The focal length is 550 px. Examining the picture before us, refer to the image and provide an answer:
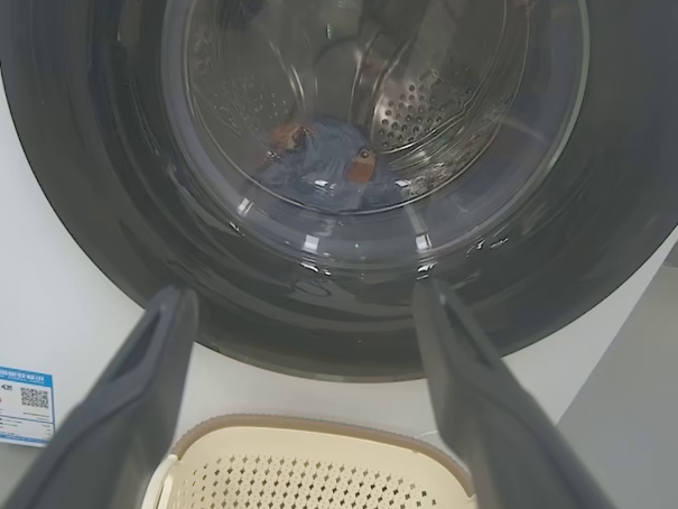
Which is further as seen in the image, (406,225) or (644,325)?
(644,325)

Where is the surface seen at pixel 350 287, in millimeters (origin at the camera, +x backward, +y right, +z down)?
(-440, 9, 26)

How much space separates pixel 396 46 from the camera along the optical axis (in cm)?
40.9

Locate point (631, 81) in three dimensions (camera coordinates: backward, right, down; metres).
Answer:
(-0.348, 0.188, -0.111)

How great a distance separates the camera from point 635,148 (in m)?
0.367

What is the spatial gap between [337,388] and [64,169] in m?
0.311

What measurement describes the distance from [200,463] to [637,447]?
62.5 cm

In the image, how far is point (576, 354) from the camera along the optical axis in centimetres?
52.6

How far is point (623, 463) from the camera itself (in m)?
0.774

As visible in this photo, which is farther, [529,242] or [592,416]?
[592,416]

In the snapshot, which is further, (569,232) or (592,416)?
(592,416)

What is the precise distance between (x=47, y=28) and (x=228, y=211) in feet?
0.577

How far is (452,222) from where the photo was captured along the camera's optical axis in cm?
45.3

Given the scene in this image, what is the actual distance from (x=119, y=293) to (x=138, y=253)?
8.0 centimetres

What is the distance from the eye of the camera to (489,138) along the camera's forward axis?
42.8 centimetres

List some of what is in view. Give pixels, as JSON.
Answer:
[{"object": "perforated drum wall", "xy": [421, 116]}]

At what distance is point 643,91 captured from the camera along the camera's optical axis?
348 millimetres

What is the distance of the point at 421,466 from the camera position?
546mm
